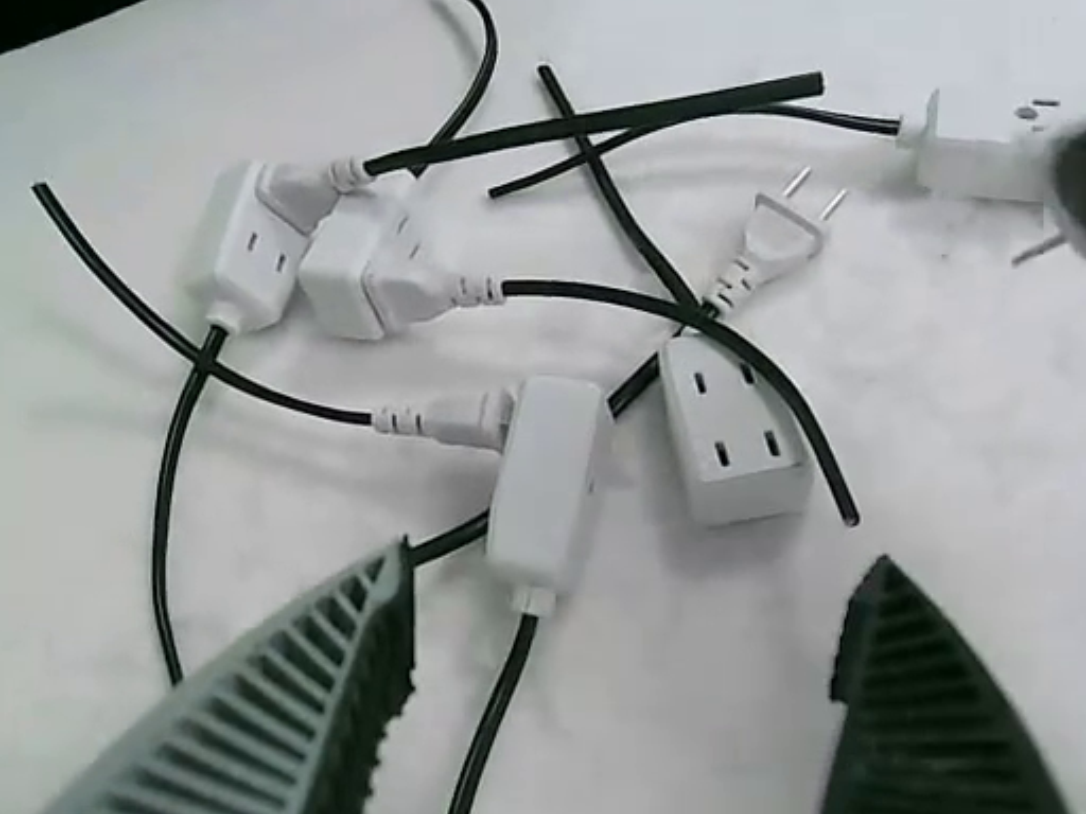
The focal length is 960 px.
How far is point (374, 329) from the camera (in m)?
0.29
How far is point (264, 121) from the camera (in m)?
0.36
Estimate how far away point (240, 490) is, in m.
0.28
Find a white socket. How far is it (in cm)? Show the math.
Pixel: (732, 433)
Edge pixels: (717, 349), (757, 518)
Size in the image = √((757 − 717)² + (518 − 349)²) = 174 px
True size ≈ 4.4 cm
Depth = focal length × true size / size in the image = 960 × 4.4 / 174 = 24.3 cm
